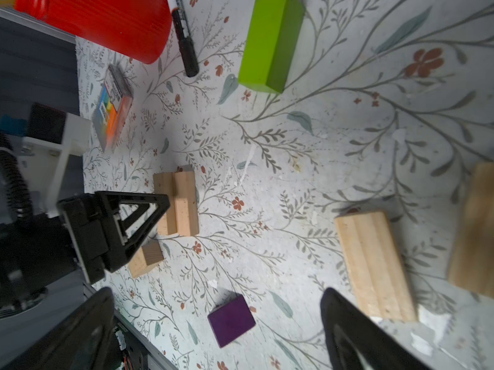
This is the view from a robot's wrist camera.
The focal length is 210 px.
> Which edge of the image, left or right, should be trimmed inward to remove the green block seen at (276, 19) while keeping the wood plank seen at (371, 255)?
a. left b. right
a
> To tow the grooved plank seen at (161, 179) further from the centre of the photo, which side of it should the rope be tied to, left or right?
a. left b. right
a
> If y counts upward from the bottom of the image, does max(y of the wood plank seen at (371, 255), y of the grooved plank seen at (161, 179)) equal the y of the wood plank seen at (371, 255)?
a. no b. yes
a
> To set a cup down as far from the wood plank seen at (371, 255) as possible, which side of the image should it go on, left or right?
a. right b. left
b
> Suppose a cable pulls the wood plank seen at (371, 255) and the purple block seen at (231, 320) toward the lens at the same speed. Does the wood plank seen at (371, 255) arrive first?
a. no b. yes
b
